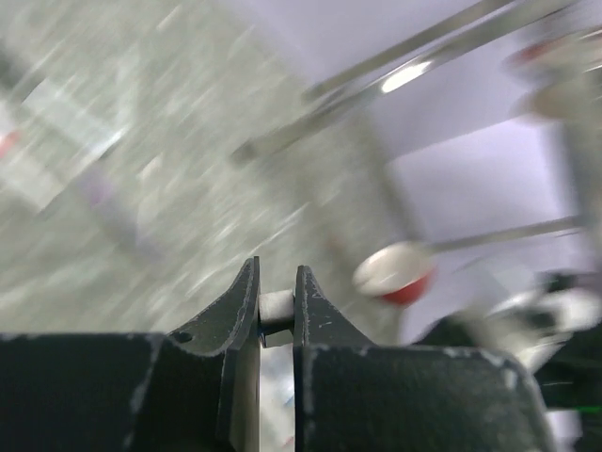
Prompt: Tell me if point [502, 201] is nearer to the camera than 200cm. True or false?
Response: True.

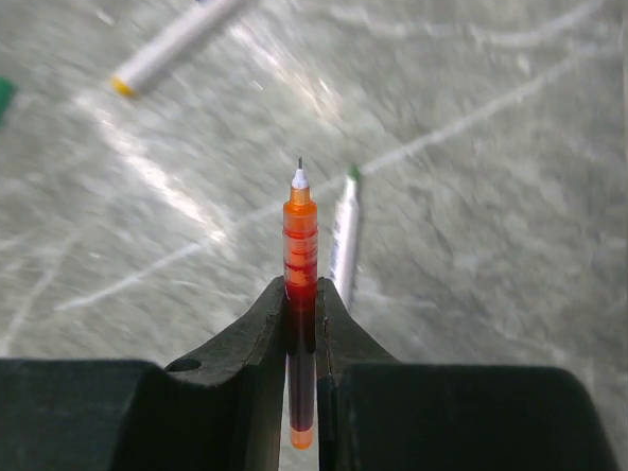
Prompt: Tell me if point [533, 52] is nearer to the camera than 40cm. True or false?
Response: True.

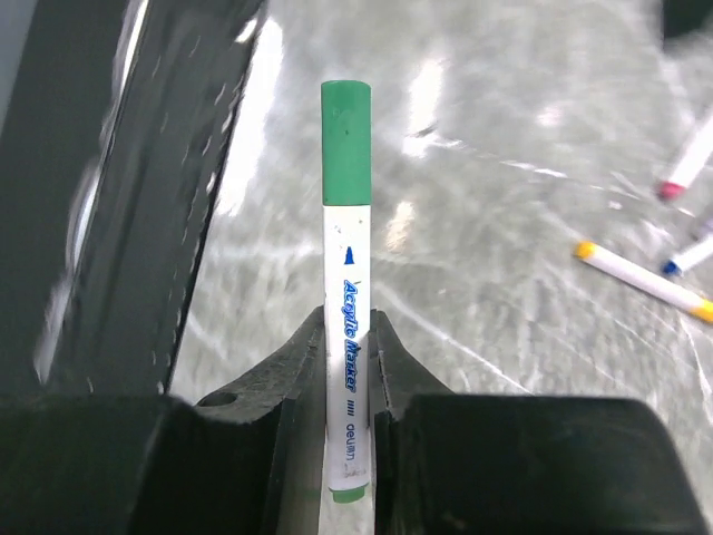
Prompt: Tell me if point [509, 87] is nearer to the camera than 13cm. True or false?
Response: False.

